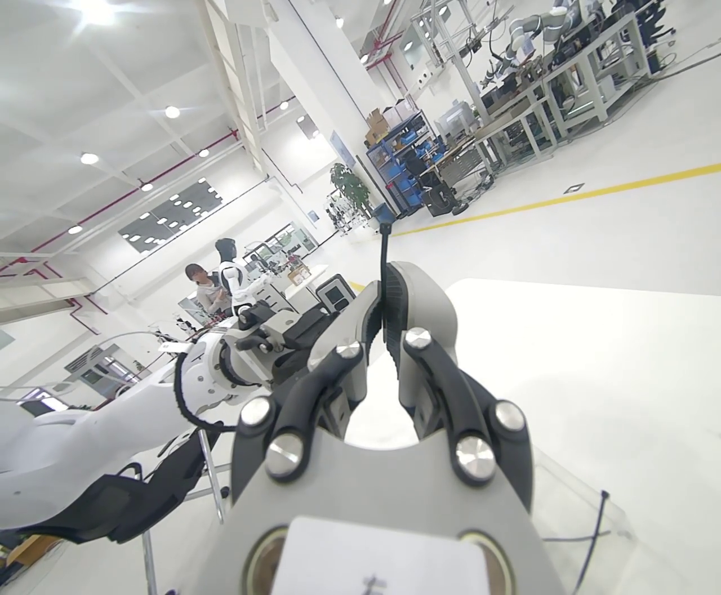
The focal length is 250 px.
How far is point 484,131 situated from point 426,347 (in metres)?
4.242

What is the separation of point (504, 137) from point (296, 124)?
16.483ft

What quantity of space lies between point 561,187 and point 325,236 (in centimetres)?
539.4

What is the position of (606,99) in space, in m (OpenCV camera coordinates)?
(2.497, -1.989, 2.790)

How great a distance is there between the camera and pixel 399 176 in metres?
4.910

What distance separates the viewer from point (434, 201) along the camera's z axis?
391.7 centimetres

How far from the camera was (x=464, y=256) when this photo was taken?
7.883 feet

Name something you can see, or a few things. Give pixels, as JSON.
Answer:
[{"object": "clear plastic holder", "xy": [586, 507]}, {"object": "thin black zip tie", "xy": [385, 248]}]

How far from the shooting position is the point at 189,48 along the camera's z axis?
4.172 meters

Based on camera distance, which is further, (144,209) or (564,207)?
(144,209)

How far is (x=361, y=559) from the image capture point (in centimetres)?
4.3

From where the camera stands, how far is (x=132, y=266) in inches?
216.35

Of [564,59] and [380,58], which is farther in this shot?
[380,58]

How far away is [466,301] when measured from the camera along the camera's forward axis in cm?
62.6

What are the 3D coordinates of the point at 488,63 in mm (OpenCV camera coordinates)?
(1501, -3024, 3543)

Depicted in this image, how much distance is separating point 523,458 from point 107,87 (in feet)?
20.621

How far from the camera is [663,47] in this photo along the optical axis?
10.410 ft

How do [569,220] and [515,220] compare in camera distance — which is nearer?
[569,220]
